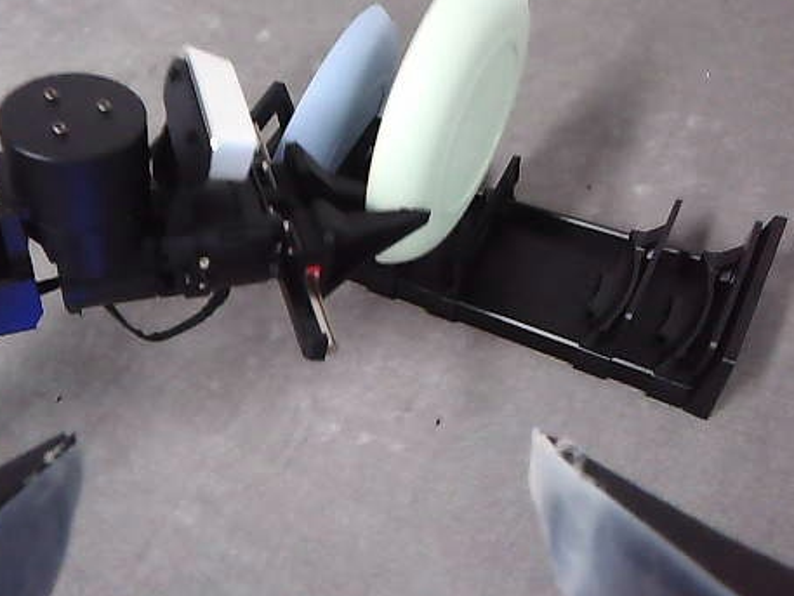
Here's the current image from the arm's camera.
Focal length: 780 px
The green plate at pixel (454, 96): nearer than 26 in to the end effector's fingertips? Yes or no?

Yes.

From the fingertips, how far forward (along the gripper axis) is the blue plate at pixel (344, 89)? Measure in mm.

About 398 mm.

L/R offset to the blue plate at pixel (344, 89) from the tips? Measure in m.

Right: 0.016 m.

